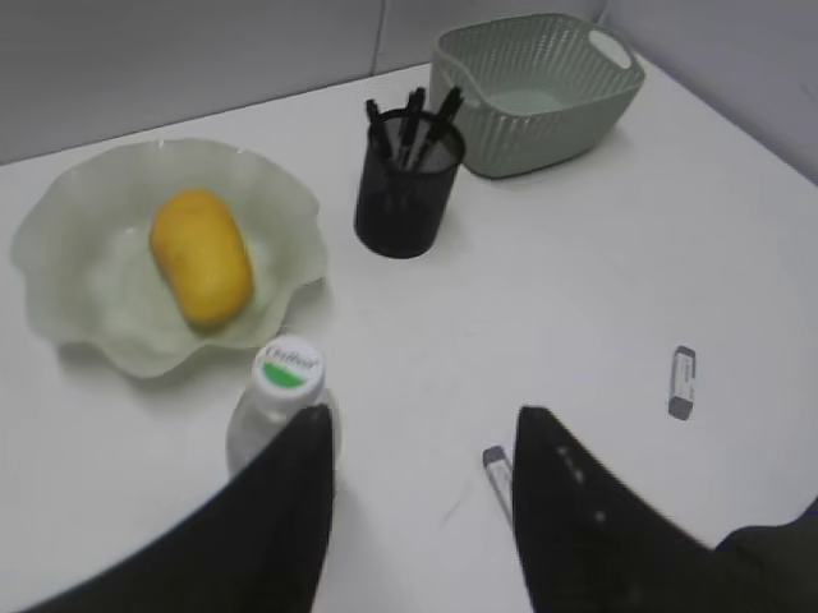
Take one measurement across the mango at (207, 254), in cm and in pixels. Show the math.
Real size ≈ 6.1 cm
Endpoints: (165, 276), (241, 238)
Size in the image = √((241 − 165)² + (276 − 238)²) = 85 px
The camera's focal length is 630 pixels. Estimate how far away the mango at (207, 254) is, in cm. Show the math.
Depth = focal length × real size ÷ size in the image = 630 × 6.1 ÷ 85 = 45.2 cm
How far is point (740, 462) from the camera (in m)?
0.48
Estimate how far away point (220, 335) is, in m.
0.46
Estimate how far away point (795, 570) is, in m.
0.42
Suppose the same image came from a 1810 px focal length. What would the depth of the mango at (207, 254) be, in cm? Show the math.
Depth = focal length × real size ÷ size in the image = 1810 × 6.1 ÷ 85 = 129.9 cm
